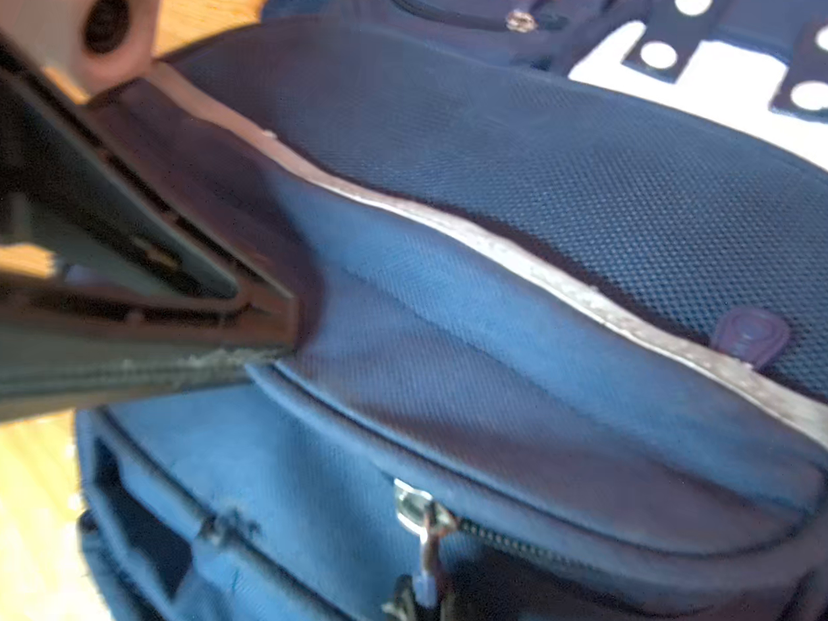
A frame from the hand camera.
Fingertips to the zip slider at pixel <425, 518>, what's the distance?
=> 2.0 cm, roughly.
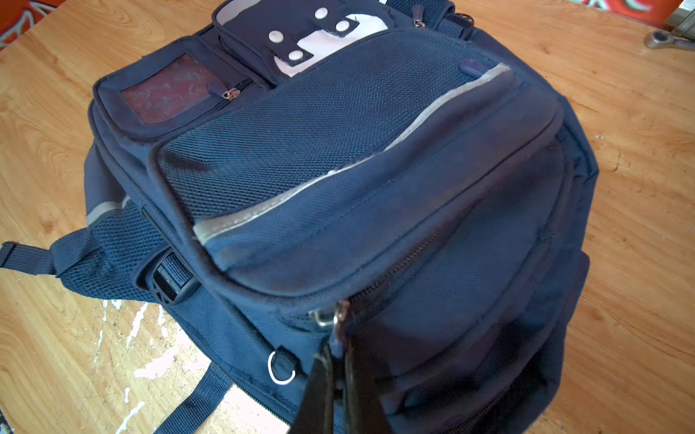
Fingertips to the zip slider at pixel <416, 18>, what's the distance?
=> 29.5 cm, roughly.
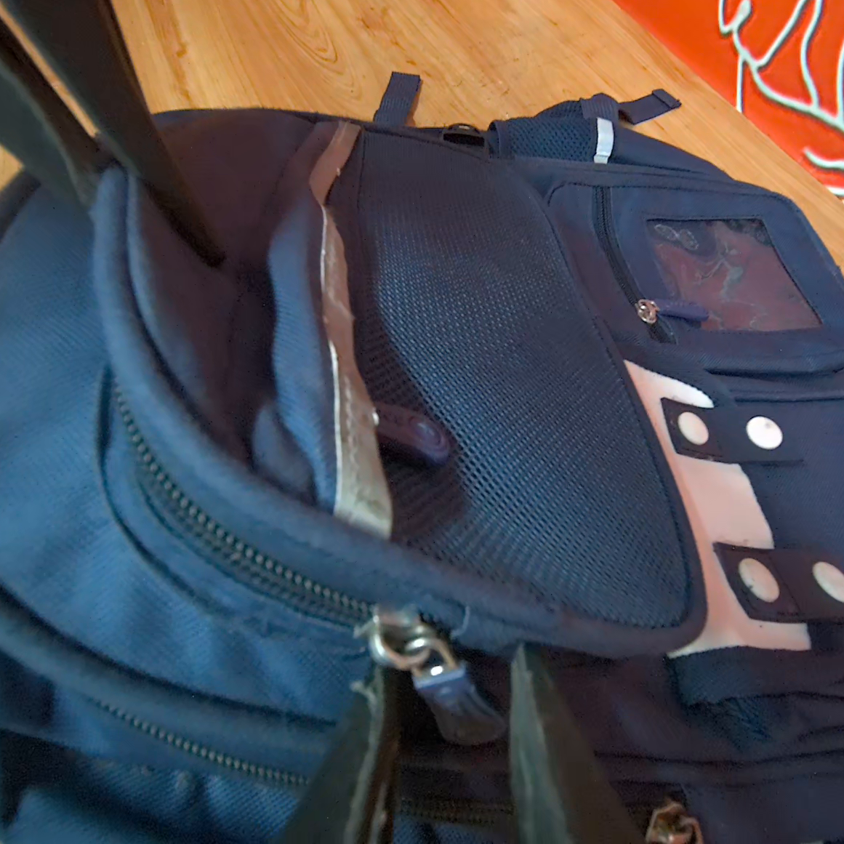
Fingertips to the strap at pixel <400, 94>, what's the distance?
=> 43.1 cm, roughly.
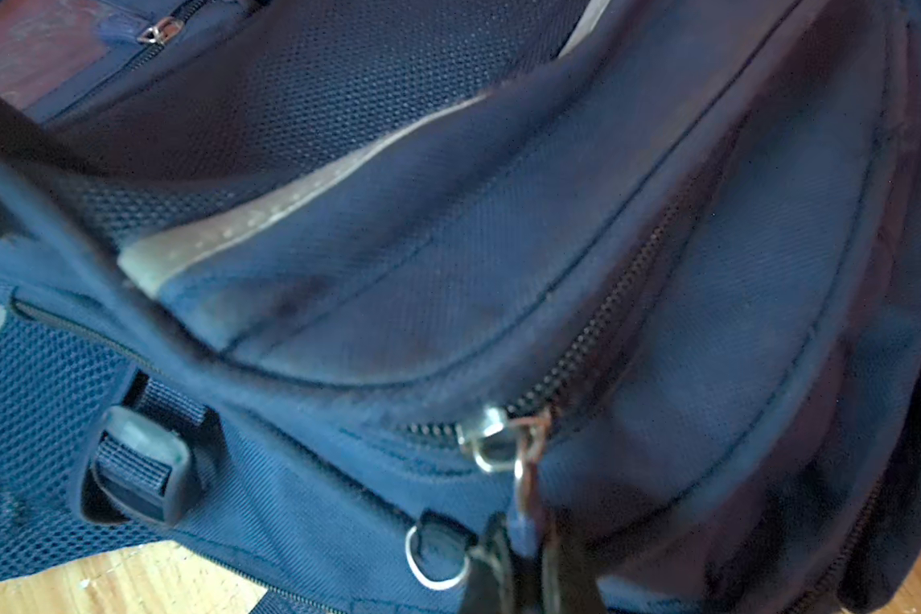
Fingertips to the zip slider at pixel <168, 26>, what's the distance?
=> 21.4 cm, roughly.
